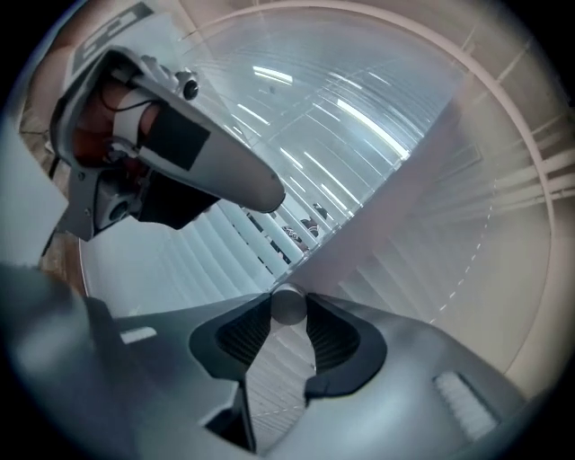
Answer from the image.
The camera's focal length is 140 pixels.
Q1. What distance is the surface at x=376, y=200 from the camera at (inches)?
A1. It's 4.3 in away.

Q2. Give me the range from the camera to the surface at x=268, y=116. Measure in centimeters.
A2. The surface at x=268, y=116 sits about 17.3 cm away.

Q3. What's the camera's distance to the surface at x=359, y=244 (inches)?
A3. The camera is 4.3 in from the surface at x=359, y=244.

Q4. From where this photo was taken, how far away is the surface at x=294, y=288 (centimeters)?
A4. The depth is 10.3 cm.

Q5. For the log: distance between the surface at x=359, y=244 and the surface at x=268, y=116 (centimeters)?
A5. Somewhere around 21.7 cm.

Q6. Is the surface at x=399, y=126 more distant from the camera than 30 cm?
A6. no

